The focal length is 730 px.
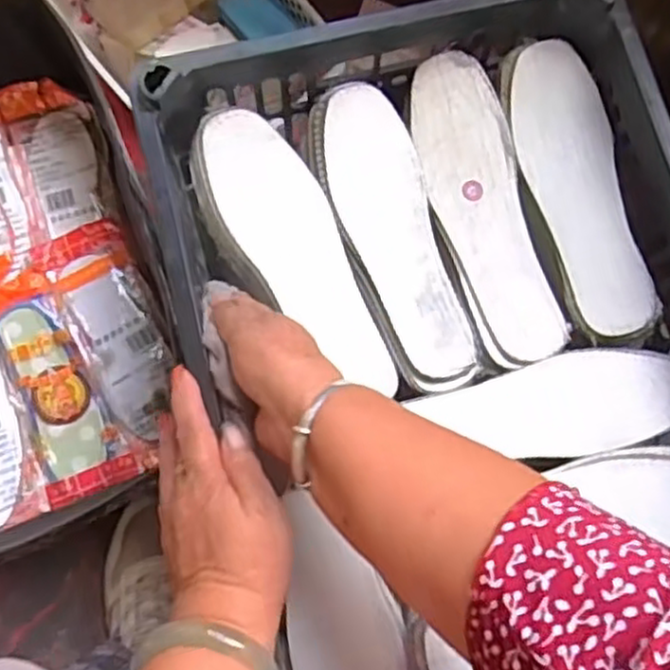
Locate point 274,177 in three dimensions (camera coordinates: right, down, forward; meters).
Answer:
(-0.044, -0.114, 0.525)

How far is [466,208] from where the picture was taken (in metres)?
0.535

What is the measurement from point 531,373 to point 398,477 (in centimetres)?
20.7

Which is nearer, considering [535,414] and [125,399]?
[535,414]

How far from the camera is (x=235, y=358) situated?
1.359 ft

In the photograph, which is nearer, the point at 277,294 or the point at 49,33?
the point at 277,294

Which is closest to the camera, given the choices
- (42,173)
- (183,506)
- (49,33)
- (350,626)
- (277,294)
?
(183,506)

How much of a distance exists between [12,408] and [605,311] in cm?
50.1

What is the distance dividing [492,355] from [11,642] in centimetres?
50.9

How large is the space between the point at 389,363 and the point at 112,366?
27.5 centimetres

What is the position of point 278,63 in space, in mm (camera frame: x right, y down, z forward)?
(-40, -194, 515)

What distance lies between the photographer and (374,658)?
460mm

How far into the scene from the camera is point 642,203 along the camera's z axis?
20.15 inches

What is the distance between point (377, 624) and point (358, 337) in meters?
0.188

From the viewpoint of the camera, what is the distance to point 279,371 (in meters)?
0.393

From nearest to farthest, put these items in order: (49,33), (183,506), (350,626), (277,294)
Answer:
(183,506) < (350,626) < (277,294) < (49,33)

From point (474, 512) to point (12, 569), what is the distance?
1.697ft

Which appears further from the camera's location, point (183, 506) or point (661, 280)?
point (661, 280)

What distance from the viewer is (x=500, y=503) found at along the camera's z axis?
31.1 cm

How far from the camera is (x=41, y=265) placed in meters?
0.677

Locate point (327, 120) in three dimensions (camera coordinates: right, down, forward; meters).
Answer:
(-0.005, -0.157, 0.528)

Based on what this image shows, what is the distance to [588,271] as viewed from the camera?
0.518 metres

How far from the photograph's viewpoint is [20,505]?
0.637m
